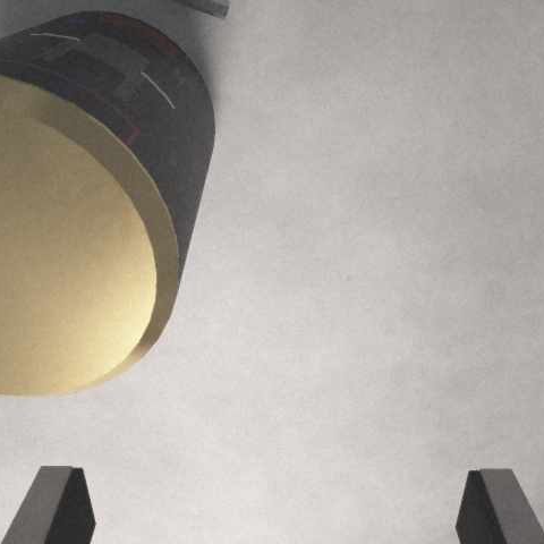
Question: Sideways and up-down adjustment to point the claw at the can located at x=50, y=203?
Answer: left 42mm and up 39mm

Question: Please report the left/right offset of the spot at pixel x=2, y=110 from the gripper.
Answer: left 47mm

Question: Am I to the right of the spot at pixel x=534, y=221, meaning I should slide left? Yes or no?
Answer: no

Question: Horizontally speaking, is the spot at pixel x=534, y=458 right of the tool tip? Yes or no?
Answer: yes

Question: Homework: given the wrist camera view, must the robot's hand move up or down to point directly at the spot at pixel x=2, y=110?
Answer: up

